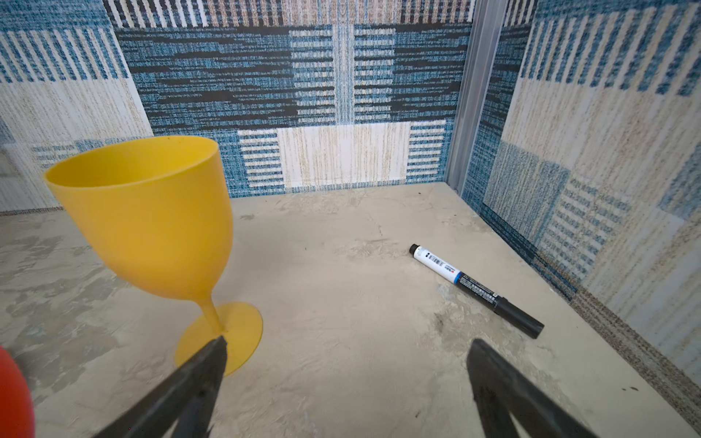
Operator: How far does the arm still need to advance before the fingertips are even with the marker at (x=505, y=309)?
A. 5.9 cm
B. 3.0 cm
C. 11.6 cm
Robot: C.
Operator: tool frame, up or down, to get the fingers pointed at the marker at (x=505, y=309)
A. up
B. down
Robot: B.
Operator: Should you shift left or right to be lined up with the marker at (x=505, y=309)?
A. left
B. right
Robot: B.
